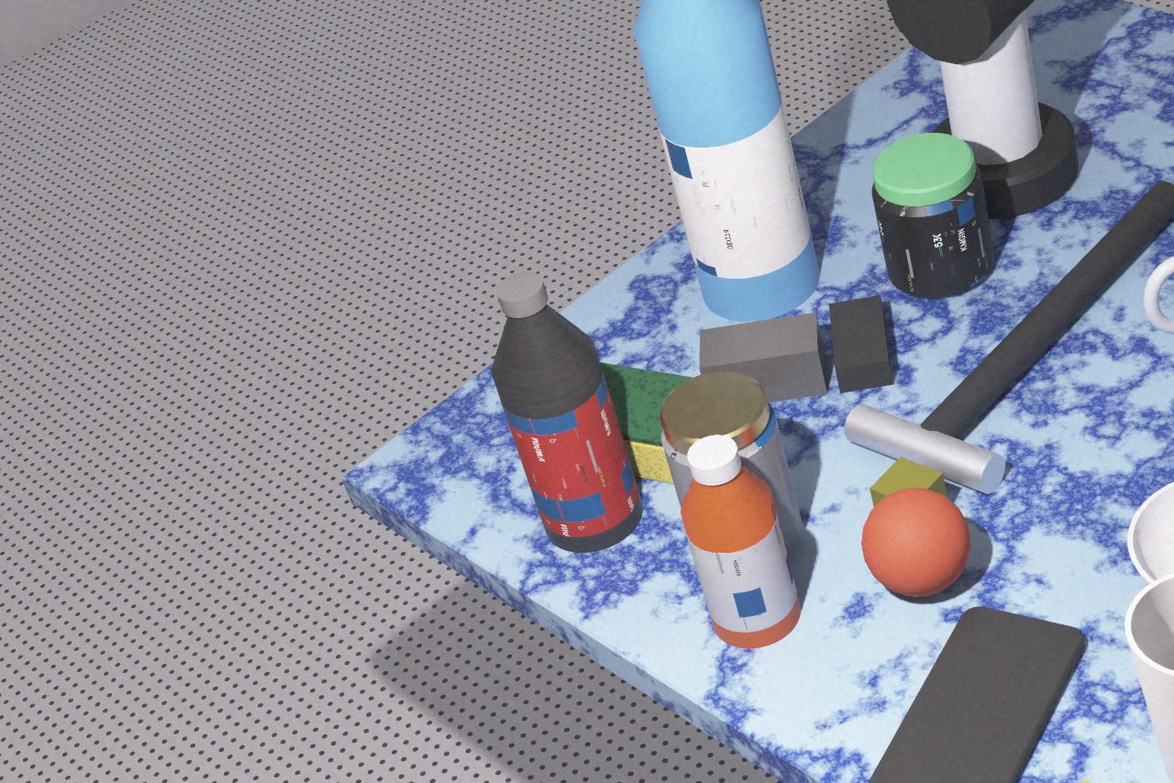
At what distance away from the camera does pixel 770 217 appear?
5.373 ft

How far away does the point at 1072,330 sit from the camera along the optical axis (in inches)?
62.98

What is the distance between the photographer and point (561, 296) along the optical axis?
2.991 metres

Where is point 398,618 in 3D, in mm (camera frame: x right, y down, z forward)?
(-211, 254, 2602)

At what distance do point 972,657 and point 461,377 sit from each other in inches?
62.46

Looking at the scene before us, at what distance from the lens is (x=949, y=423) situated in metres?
1.524

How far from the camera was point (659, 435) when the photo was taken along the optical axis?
1.555 m

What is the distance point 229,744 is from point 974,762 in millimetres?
1346

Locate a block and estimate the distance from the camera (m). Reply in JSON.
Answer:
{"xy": [860, 344], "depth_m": 1.607}

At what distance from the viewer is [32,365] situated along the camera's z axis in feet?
10.357

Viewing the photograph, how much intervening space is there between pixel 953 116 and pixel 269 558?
1.276 m

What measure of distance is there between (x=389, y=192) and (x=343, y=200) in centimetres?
6.8

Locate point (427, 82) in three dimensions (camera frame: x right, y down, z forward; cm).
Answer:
(-23.8, -46.3, 348.3)

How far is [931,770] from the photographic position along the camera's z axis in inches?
52.16

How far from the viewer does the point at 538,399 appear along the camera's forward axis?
4.791ft

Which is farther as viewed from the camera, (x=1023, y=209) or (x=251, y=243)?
(x=251, y=243)

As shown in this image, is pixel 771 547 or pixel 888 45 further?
pixel 888 45

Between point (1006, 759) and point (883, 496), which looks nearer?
point (1006, 759)
